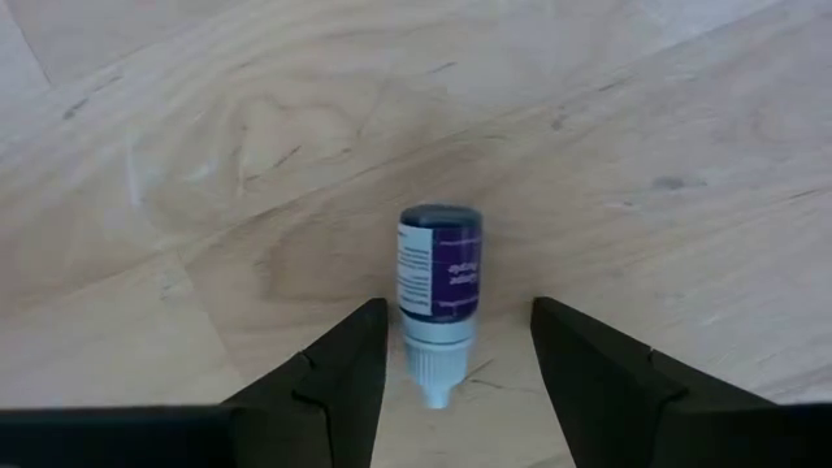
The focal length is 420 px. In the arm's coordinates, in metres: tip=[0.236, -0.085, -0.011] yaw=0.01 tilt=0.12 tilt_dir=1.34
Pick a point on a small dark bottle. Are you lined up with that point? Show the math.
Small dark bottle: at (437, 293)
Where the gripper would land: (458, 311)
Gap right in the picture ≈ -0.006 m
Gap up in the picture ≈ 0.009 m
Picture right, in the arm's axes = (cos(yaw), sin(yaw)) = (cos(0.01), sin(0.01)) = (1.000, 0.010)
Picture up, in the arm's axes = (-sin(yaw), cos(yaw)) = (-0.010, 1.000)
Move = gap right × picture right + gap up × picture up = -0.006 × (1.000, 0.010) + 0.009 × (-0.010, 1.000) = (-0.006, 0.009) m
New position = tip + move = (0.236, -0.085) + (-0.006, 0.009) = (0.230, -0.076) m
Length of the move = √((-0.006)² + 0.009²) = 0.011 m
Lined up (within 0.02 m)? 0.011 < 0.02, so yes
